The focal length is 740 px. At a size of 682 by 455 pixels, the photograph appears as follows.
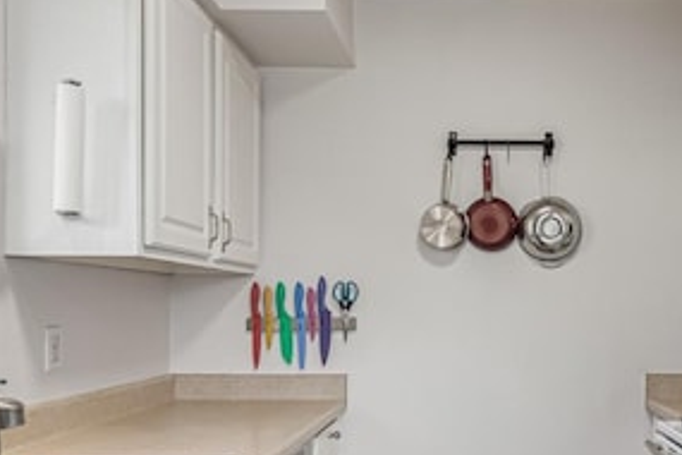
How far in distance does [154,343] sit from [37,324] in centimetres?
75

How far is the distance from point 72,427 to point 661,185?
2128 millimetres

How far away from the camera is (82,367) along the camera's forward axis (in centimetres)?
229

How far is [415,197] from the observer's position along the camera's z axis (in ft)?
9.31

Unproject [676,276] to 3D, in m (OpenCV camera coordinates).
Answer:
(1.27, 0.18, 2.64)

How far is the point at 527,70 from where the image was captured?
9.25ft

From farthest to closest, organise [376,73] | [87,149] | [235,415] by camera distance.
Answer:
[376,73], [235,415], [87,149]

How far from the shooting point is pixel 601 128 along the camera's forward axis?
2.75m

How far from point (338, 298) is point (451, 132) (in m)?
0.75

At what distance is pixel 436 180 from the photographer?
283 cm

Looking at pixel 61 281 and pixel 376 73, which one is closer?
pixel 61 281

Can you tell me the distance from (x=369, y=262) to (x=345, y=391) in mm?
493

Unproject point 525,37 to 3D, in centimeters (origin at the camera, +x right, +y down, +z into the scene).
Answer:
(71, -72, 284)

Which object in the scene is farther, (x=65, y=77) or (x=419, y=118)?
(x=419, y=118)

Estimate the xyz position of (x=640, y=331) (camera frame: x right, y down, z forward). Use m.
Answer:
(1.13, 0.39, 2.64)

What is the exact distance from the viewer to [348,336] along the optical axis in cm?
282

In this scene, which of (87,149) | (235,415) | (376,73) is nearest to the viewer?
(87,149)

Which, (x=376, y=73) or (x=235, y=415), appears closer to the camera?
(x=235, y=415)

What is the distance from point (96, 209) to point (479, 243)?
1347mm

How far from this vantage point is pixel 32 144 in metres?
1.97

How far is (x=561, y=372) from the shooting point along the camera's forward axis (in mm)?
2670

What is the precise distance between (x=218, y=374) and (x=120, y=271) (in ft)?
1.93

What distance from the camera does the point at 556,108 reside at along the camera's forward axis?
9.15 ft
